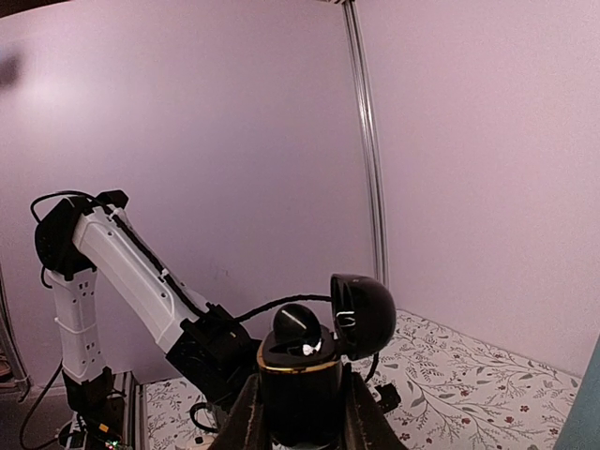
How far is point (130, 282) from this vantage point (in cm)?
30.2

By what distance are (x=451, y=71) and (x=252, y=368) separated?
2.223ft

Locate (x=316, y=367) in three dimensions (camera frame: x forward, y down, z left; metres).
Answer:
(0.069, 0.033, -0.004)

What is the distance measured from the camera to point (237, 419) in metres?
0.067

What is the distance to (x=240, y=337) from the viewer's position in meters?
0.325

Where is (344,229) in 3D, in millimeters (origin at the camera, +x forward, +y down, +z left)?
(874, 17, -120)

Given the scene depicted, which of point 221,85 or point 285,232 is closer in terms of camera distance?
point 221,85

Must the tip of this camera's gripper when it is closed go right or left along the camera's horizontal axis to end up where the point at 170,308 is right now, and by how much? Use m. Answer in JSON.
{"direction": "left", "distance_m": 0.132}

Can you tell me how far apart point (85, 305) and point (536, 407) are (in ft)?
2.366

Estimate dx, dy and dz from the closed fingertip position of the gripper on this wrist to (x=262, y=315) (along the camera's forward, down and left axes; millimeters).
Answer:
(694, 183, 101)

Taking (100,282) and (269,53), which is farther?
(269,53)

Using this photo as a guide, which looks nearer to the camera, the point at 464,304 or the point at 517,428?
the point at 517,428

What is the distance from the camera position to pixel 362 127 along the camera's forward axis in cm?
86.9

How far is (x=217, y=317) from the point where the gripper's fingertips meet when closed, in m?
0.254

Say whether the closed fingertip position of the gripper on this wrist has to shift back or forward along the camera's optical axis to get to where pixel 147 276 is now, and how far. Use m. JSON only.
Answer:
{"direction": "forward", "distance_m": 0.212}

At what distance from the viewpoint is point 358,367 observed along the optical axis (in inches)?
24.45

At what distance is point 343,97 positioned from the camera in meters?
0.843

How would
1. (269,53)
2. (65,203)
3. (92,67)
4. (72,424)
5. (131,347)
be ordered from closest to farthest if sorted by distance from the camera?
(65,203) → (72,424) → (92,67) → (131,347) → (269,53)

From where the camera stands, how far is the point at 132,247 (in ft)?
1.040

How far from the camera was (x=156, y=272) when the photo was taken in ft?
1.032

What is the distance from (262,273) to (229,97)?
1.435ft

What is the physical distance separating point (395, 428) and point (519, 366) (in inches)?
11.77

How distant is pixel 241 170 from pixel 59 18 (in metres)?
0.620

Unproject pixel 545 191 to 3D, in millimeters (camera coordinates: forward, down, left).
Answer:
(455, -56, -439)

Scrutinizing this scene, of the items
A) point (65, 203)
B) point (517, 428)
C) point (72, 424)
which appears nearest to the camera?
point (65, 203)

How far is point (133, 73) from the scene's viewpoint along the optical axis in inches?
23.86

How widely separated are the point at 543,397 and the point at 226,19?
106.4 centimetres
